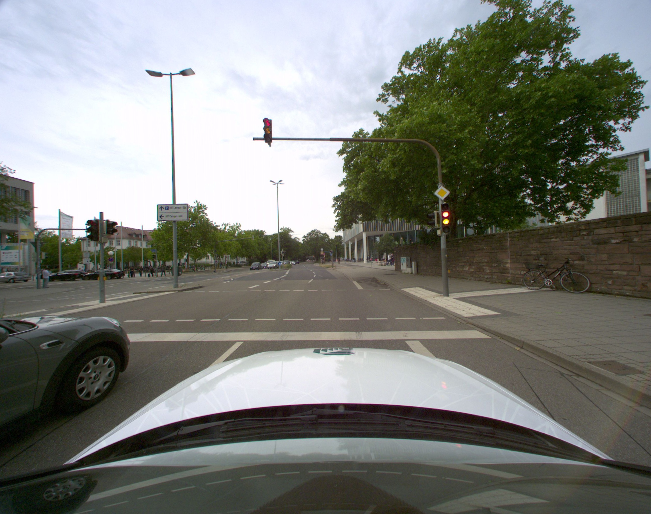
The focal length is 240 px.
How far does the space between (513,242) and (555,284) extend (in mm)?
2251

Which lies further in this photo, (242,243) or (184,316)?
(242,243)

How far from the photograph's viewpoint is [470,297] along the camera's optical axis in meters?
8.43

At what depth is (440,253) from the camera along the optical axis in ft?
51.7

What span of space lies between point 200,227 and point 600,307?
4601cm

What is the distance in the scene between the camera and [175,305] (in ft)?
27.7

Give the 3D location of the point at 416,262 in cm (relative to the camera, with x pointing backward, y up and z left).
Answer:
(-1901, -54, -671)

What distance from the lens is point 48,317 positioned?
2.73 m

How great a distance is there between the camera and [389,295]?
996cm

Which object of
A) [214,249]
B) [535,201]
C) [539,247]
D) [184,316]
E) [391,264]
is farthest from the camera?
[214,249]

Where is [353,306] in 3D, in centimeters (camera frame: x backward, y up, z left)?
(-757, -157, -72)

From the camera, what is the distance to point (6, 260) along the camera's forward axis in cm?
3604

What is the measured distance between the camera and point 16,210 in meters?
21.9

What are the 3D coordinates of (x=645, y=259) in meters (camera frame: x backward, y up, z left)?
(-6.38, -0.09, -8.26)

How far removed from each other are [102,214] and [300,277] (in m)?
13.7

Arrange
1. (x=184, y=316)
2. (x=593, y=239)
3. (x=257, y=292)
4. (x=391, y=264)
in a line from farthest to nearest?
1. (x=391, y=264)
2. (x=257, y=292)
3. (x=593, y=239)
4. (x=184, y=316)

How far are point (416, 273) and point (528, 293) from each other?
1069 cm

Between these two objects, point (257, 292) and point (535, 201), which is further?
point (535, 201)

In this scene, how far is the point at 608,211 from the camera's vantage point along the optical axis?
106 feet

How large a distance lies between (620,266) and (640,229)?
3.54 feet

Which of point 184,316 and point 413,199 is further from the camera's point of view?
point 413,199

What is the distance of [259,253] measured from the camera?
73420 millimetres

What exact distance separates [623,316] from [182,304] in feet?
38.5
